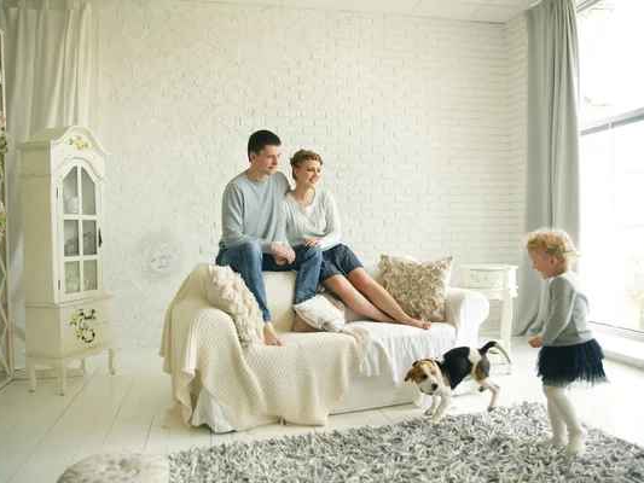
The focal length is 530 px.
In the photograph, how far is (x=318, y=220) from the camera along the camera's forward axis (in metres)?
3.41

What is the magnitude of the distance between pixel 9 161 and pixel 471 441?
3601mm

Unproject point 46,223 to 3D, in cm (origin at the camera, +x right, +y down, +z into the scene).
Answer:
(-175, -11, 334)

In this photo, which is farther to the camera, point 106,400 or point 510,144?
point 510,144

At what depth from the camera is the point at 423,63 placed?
16.1 ft

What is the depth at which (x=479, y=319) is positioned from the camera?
3.27 metres

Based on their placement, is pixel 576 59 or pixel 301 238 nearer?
pixel 301 238

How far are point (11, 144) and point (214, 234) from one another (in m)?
1.64

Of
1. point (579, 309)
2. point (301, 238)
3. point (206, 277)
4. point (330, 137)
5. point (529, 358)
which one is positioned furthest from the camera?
point (330, 137)

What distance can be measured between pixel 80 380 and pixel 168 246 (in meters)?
1.26

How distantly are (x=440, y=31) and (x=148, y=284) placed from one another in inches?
136

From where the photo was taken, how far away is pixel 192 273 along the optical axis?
296 cm

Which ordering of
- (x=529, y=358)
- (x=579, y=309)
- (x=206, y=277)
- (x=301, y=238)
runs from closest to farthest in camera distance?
(x=579, y=309), (x=206, y=277), (x=301, y=238), (x=529, y=358)

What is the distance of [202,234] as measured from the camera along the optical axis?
4401 mm

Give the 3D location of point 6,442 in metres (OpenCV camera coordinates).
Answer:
(-1.47, 0.94, 2.45)

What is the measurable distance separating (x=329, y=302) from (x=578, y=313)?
1358 mm

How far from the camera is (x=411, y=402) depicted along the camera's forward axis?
3002mm

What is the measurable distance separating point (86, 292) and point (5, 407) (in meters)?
0.85

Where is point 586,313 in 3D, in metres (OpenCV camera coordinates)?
(1.14, 0.31, 2.32)

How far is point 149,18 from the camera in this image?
429cm

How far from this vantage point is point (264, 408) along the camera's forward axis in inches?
103

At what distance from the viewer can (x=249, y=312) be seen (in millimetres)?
2659
